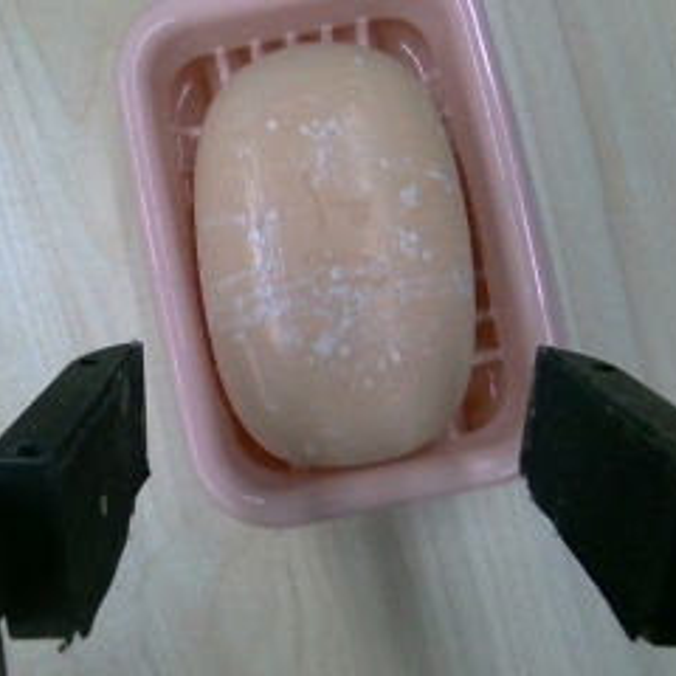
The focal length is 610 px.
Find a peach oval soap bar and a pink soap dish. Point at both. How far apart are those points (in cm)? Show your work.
Peach oval soap bar: pixel (330, 254), depth ≈ 12.2 cm
Pink soap dish: pixel (150, 212), depth ≈ 13.5 cm
Difference across the image ≈ 4.0 cm
Depth difference = 13.5 - 12.2 = 1.3 cm
Distance = √(difference across the image² + depth difference²) = √(4.0² + 1.3²) = 4.2 cm
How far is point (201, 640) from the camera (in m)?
0.164
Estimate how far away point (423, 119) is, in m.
0.128
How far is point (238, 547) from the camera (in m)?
0.164
